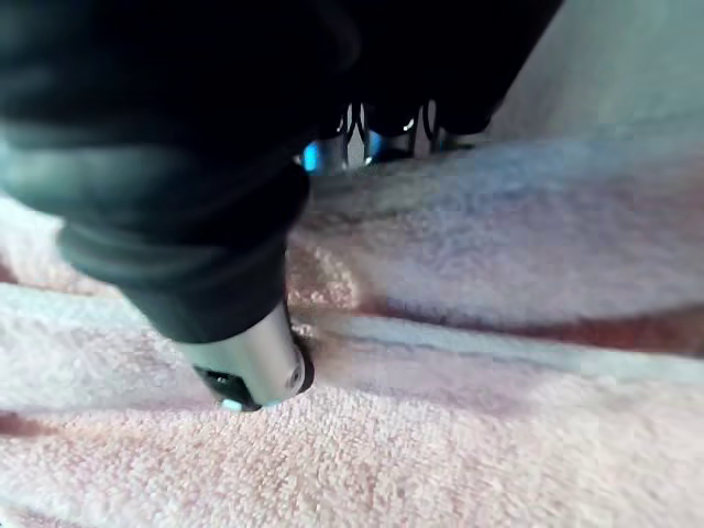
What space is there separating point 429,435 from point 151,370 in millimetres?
109

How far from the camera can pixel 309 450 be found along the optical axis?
0.121m

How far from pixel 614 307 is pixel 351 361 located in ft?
0.349

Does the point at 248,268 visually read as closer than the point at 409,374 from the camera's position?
Yes

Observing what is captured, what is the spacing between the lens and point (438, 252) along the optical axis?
0.136 m

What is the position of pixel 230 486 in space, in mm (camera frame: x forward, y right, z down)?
(120, -40, 76)

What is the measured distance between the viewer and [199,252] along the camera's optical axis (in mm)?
53

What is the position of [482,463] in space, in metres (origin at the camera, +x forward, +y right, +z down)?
(0.122, 0.051, 0.069)

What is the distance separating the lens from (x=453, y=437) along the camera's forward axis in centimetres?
12.6

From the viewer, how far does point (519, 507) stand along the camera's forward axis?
0.380 ft

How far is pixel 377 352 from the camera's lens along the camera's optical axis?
128 millimetres

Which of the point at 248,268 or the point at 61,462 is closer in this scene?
the point at 248,268

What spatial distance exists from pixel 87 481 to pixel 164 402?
40 millimetres

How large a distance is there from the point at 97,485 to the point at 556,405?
0.179m

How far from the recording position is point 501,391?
13.3 centimetres

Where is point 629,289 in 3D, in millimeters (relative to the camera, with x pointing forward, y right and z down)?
(131, 114, 5)

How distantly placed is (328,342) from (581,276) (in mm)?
102

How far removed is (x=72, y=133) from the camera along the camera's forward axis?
0.040 metres

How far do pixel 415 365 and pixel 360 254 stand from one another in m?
0.050

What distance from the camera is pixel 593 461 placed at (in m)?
0.123

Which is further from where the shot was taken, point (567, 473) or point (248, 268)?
point (567, 473)
